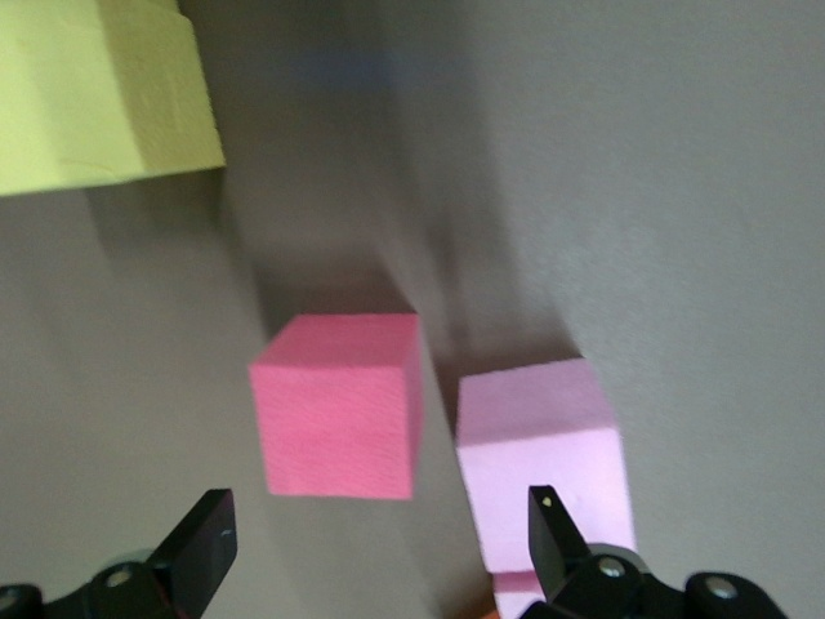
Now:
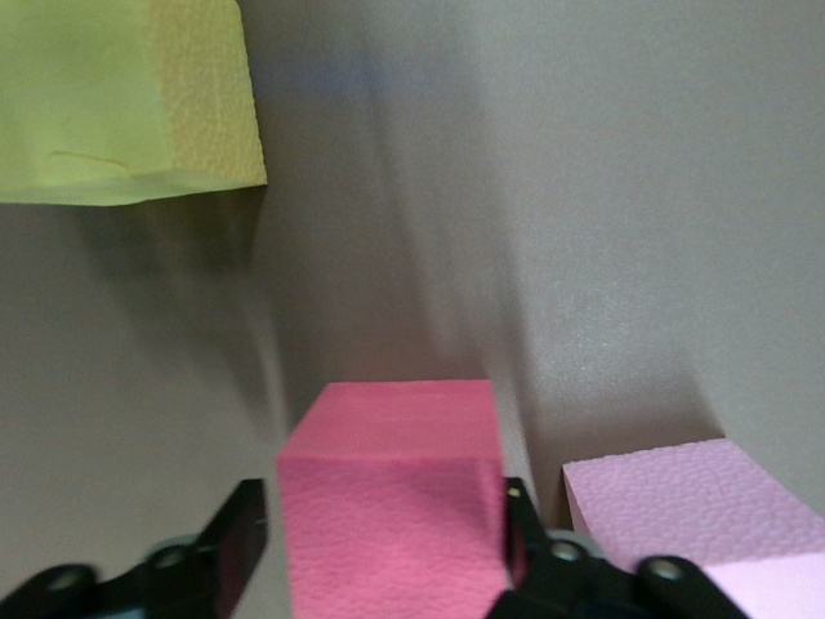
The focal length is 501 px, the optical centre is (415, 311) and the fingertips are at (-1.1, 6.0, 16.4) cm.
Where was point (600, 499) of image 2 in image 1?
[478, 400]
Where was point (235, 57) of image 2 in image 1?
[190, 67]
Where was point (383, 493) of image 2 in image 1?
[326, 392]
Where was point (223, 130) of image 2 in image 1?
[182, 131]
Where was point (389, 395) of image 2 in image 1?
[338, 323]
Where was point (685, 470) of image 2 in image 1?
[542, 380]
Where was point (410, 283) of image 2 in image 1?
[346, 243]
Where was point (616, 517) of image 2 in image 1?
[483, 412]
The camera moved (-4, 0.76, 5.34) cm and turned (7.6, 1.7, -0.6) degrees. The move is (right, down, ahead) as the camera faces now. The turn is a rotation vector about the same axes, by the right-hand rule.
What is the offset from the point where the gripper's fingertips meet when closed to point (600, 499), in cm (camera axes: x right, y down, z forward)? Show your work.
Match in image 1: (478, 400)
Lens distortion: small
Corrected for the turn = (478, 400) rotated by (-7.6, -1.7, 0.6) degrees = (463, 471)
Parallax in x = 463 - 600 = -137 px
Pixels from centre = 463 - 415 = 48 px
Depth = (focal length * move right - pixels from centre * move ahead) / parallax = (501 * (-4) - 48 * 5.34) / (-137) = (-2004 - 256.32) / (-137) = -2260.32 / (-137) = 16.5 cm
Right of the camera = (x - centre x) * depth / focal length = (600 - 415) * 16.5 / 501 = 6.1 cm
Down from the camera = (y - centre y) * depth / focal length = (499 - 311) * 16.5 / 501 = 6.2 cm
From the fingertips = (right, down, depth) - fingertips = (6.1, 6.2, 16.5) - (-1.1, 6.0, 16.4) = (7.2, 0.2, 0.1) cm
Between the fingers? no
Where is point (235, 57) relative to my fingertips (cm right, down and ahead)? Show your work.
Match in image 1: (190, 67)
Lens distortion: small
Corrected for the turn = (190, 67) rotated by (-7.6, -1.7, 0.6) degrees = (187, 140)
Parallax in y = 140 - 57 = 83 px
Pixels from centre = 140 - 311 = -171 px
Depth = (focal length * move down - pixels from centre * move ahead) / parallax = (501 * 0.76 - (-171) * 5.34) / 83 = (380.76 - (-913.14)) / 83 = 1293.9 / 83 = 15.6 cm
Right of the camera: about -5.7 cm
Down from the camera: about -8.1 cm
From the fingertips = (right, down, depth) - fingertips = (-5.7, -8.1, 15.6) - (-1.1, 6.0, 16.4) = (-4.6, -14.1, -0.8) cm
Between the fingers? no
